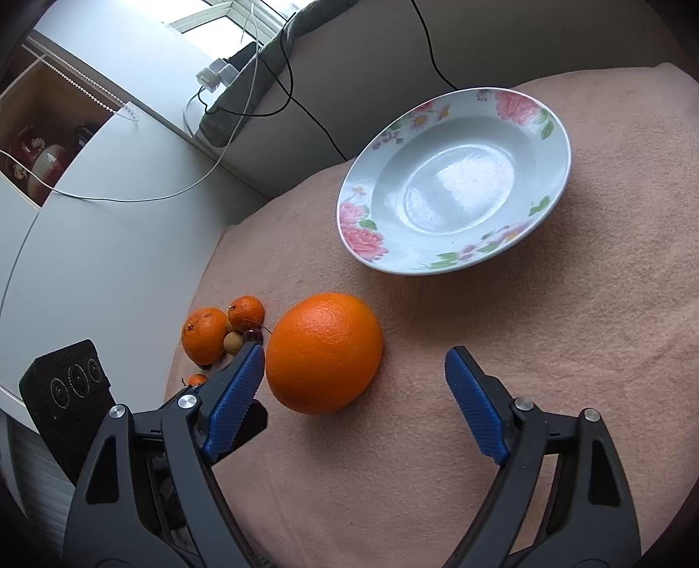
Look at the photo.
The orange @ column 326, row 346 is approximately 6 centimetres in width.
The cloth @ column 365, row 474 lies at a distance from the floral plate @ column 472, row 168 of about 22 centimetres.
